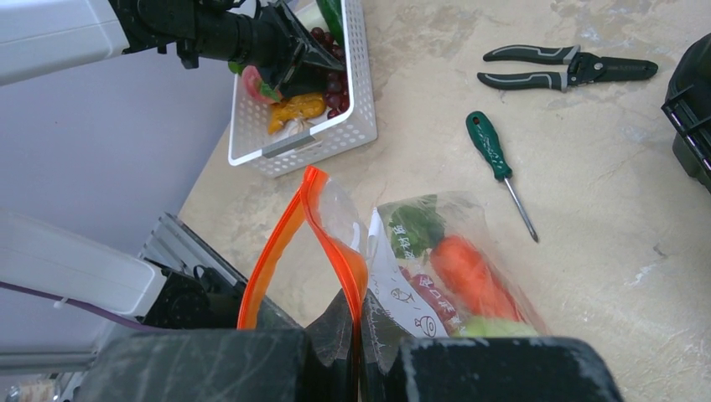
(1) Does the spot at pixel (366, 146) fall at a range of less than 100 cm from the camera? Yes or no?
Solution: Yes.
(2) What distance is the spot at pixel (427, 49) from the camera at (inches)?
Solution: ~20.1 in.
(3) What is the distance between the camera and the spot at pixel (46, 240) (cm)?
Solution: ~31.7 cm.
